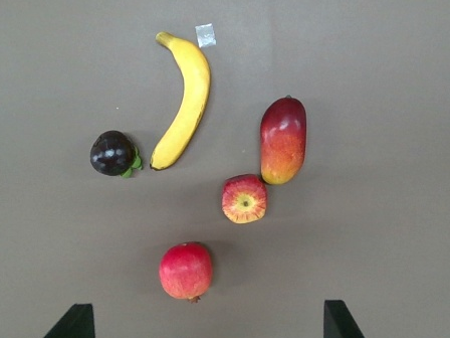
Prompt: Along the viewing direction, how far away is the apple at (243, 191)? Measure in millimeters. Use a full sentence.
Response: Along the camera's viewing axis, the apple at (243, 191) is 525 mm out.

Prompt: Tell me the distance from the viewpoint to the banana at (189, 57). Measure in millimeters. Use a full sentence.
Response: Judging by eye, the banana at (189, 57) is 523 mm from the camera.

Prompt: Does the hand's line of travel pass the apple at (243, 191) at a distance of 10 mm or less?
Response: no

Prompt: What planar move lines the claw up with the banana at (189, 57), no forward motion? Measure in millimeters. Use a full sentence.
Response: Pointing the fingers straight at the banana at (189, 57) calls for a shift of 53 mm left and 172 mm up.

